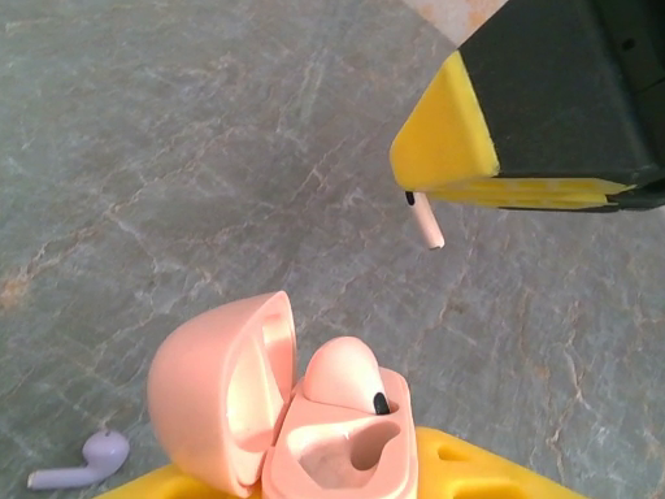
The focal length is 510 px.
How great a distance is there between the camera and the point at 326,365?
8.2 centimetres

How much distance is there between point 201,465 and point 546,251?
386 mm

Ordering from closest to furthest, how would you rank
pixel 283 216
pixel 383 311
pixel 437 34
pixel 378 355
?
pixel 378 355 → pixel 383 311 → pixel 283 216 → pixel 437 34

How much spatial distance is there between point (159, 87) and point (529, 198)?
0.276m

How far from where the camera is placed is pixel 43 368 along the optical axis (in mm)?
202

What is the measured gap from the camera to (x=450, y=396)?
10.60 inches

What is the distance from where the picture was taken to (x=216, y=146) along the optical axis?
1.088ft

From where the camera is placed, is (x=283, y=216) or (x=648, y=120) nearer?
(x=648, y=120)

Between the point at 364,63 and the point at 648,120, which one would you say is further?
the point at 364,63

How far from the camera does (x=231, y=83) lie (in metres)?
0.386

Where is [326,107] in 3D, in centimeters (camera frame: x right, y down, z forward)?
(-0.5, -11.4, 41.6)

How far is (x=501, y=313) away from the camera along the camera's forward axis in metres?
0.330

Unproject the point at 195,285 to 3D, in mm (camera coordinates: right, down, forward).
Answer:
(-69, 18, 256)

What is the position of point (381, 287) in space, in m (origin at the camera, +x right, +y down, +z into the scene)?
(0.029, 0.023, 0.304)

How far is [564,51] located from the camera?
0.125 meters

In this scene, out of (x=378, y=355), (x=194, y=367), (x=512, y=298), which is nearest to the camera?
(x=194, y=367)

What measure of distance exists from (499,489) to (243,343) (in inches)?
1.57

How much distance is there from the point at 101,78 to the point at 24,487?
0.835 feet

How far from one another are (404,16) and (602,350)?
0.455 m

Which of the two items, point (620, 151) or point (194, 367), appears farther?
point (620, 151)

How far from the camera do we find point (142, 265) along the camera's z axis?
0.252 meters

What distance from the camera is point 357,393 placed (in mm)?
79

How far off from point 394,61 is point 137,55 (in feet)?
0.856
